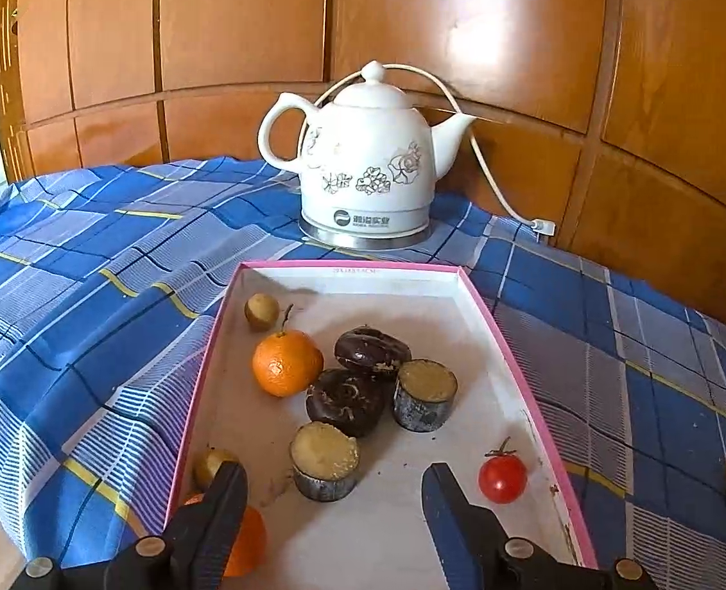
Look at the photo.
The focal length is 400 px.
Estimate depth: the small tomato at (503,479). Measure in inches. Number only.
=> 6.6
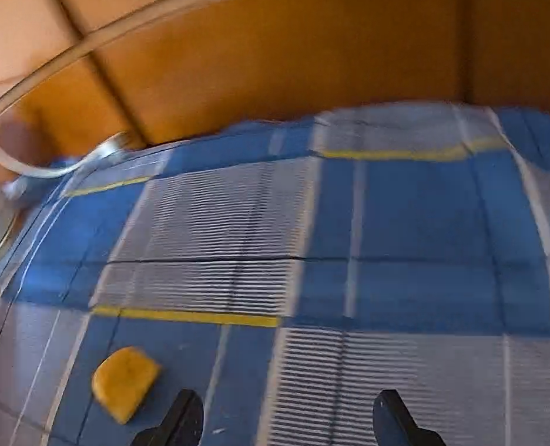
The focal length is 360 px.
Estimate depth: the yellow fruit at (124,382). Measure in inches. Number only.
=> 7.5
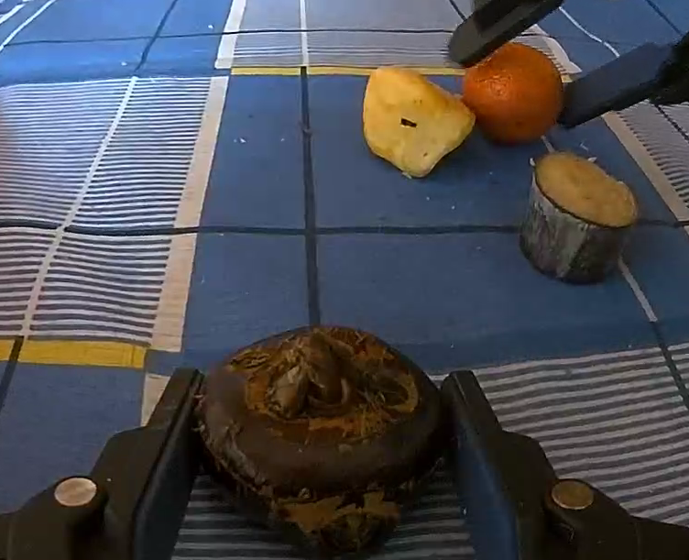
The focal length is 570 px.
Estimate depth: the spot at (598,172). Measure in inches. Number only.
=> 6.0
